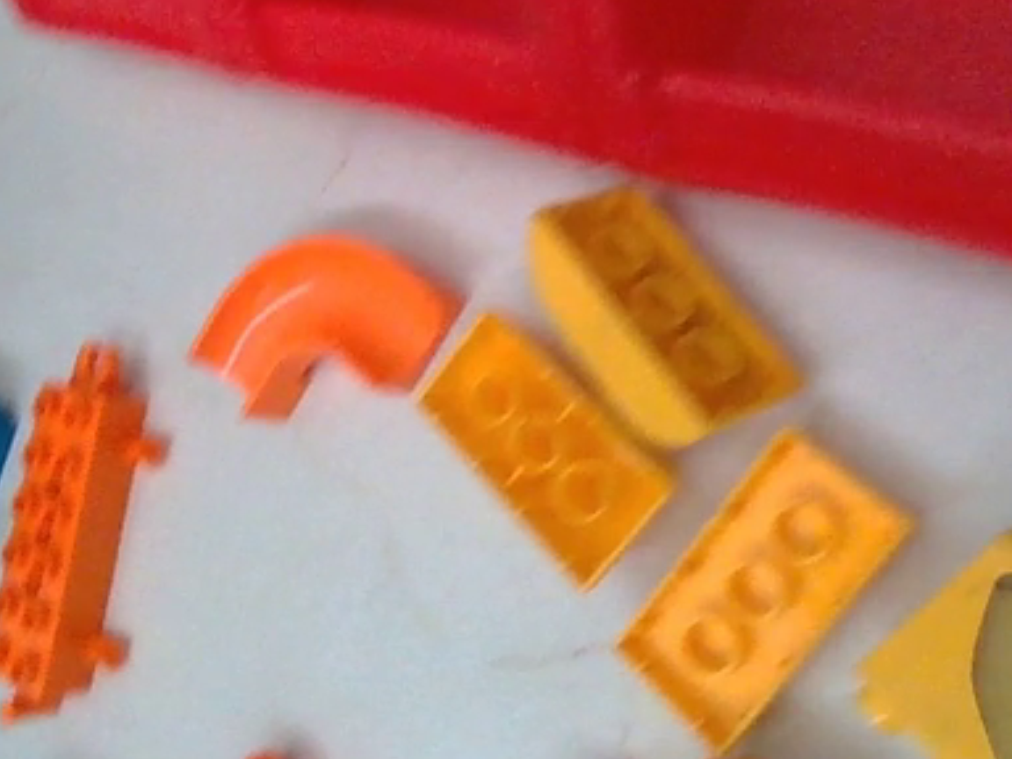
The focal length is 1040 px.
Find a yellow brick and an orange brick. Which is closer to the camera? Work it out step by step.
Yellow brick: at (541, 441), depth ≈ 24.2 cm
Orange brick: at (48, 644), depth ≈ 32.0 cm
Compare the depths: 24.2 < 32.0
Answer: yellow brick
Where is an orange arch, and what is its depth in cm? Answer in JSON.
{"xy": [325, 296], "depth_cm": 29.3}
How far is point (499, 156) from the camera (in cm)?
28.7
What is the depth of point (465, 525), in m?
0.271
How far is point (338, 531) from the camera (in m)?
0.292
